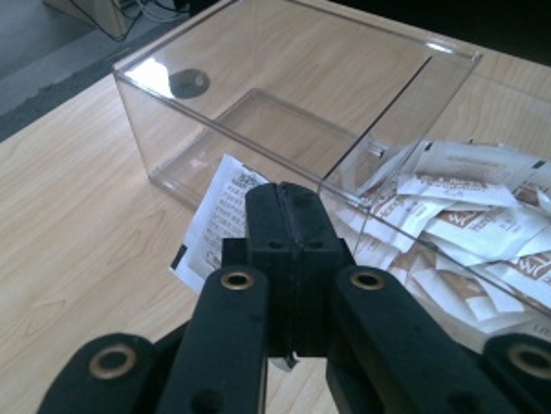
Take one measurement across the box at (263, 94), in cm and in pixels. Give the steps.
Real span ≈ 20.6 cm
Edge pixels: (142, 151), (396, 33)
Apparent span = √((396 - 142)² + (151 - 33)²) = 280 px
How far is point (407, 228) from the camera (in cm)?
23.5
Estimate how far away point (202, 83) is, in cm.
34.6
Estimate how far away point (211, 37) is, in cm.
32.0
